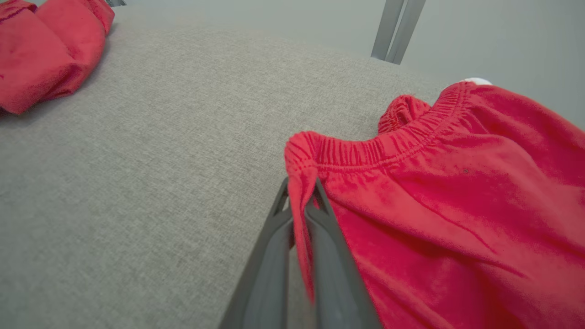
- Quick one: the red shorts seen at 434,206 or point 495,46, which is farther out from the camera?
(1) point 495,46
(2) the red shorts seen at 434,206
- (1) point 495,46
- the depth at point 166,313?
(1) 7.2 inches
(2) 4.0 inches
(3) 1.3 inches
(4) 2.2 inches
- (2) 4.0 inches
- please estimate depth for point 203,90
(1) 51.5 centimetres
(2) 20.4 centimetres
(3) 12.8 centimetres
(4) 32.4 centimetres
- (2) 20.4 centimetres
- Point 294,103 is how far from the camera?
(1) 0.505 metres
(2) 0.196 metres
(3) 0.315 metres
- (2) 0.196 metres
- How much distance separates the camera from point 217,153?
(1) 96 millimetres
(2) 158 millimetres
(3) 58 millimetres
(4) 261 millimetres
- (2) 158 millimetres
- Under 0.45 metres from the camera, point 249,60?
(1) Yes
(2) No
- (1) Yes
